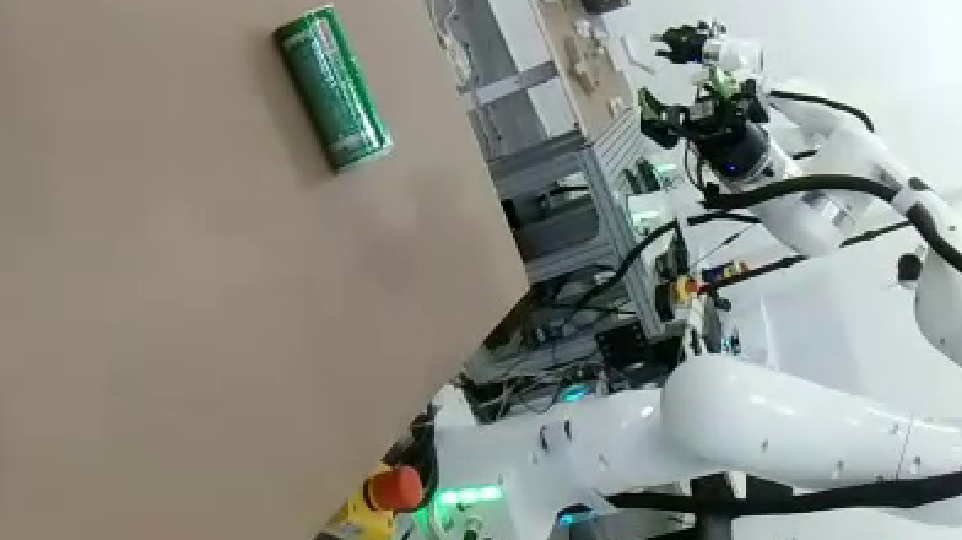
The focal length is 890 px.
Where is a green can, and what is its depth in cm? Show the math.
Position in the image: (317, 55)
Endpoints: (305, 101), (361, 76)
Apparent size = sqrt((361 - 305)^2 + (101 - 76)^2) = 61 px
Physical size ≈ 5.0 cm
Depth = focal length * physical size / apparent size = 890 * 5.0 / 61 = 73.0 cm
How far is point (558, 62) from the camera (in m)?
2.364
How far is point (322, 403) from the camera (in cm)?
61.8
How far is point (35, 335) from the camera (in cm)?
39.7
